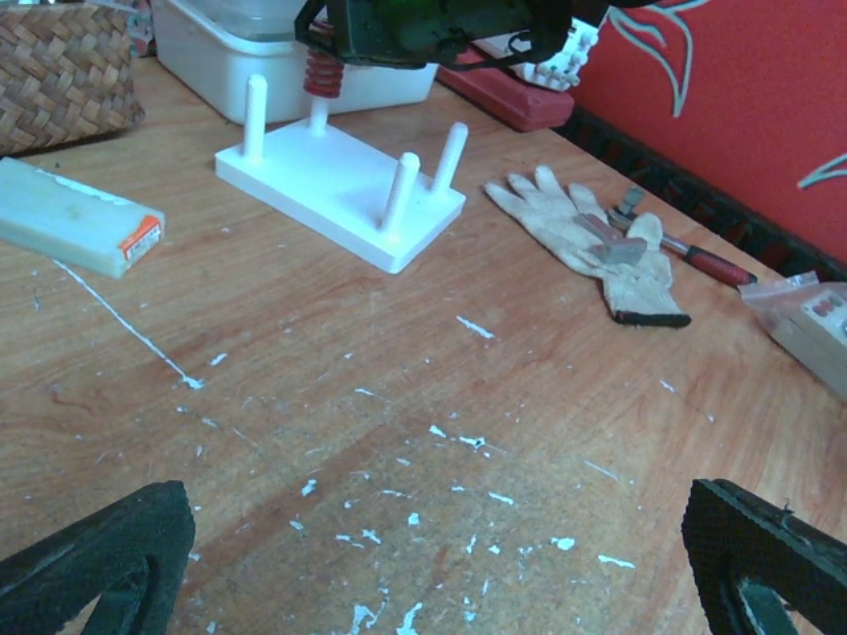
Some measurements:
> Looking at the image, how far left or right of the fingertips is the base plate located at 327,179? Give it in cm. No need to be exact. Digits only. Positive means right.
-8
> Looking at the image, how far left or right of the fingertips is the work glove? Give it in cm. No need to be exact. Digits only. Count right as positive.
16
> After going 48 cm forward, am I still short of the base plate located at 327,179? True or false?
False.
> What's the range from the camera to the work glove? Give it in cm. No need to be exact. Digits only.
42
